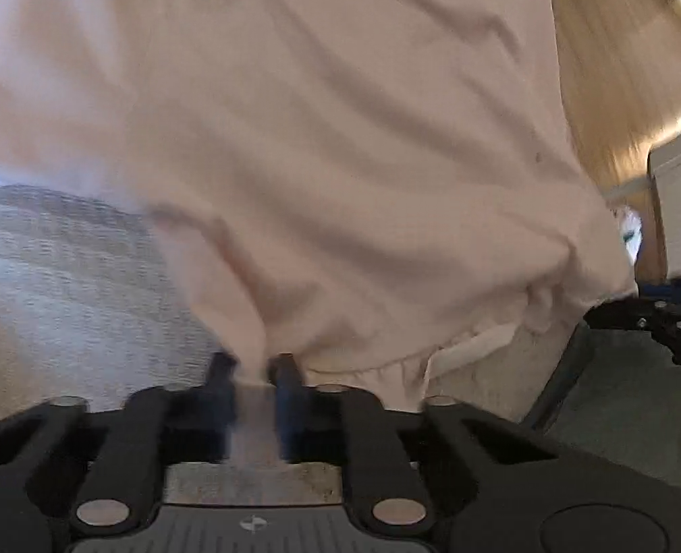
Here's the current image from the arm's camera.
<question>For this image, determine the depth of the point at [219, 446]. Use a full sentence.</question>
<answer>The point at [219, 446] sits 9.5 cm from the camera.</answer>
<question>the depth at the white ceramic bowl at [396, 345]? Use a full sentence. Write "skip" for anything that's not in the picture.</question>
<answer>skip</answer>
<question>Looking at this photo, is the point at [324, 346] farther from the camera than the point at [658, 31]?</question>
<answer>no</answer>
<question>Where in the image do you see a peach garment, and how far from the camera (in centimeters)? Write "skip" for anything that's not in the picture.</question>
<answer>[300, 65], 17.1 cm</answer>
